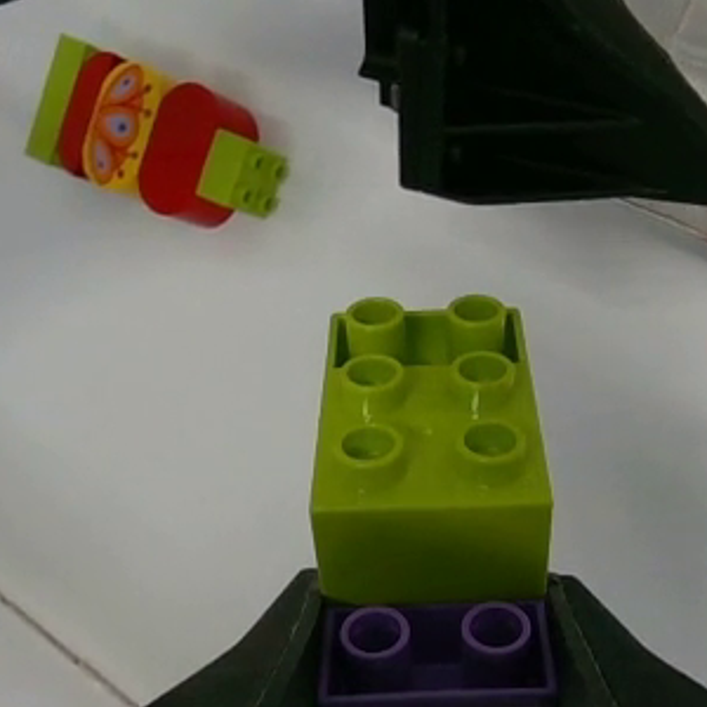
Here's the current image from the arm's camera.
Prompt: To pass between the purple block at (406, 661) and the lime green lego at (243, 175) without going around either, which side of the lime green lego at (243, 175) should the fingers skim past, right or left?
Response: Right.

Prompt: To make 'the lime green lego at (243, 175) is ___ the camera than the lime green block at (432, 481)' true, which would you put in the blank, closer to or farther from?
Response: Farther from.

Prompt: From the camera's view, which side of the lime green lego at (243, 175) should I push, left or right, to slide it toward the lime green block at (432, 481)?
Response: Left.

